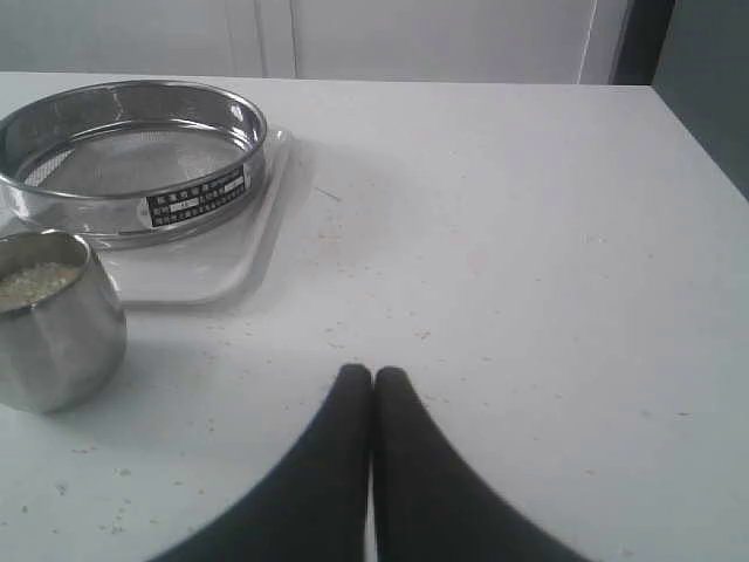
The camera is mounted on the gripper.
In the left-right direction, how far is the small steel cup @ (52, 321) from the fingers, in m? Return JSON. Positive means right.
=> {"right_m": -0.149}
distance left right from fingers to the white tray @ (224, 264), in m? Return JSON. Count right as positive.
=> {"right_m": -0.103}
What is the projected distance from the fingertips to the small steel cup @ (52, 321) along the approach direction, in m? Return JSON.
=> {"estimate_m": 0.147}
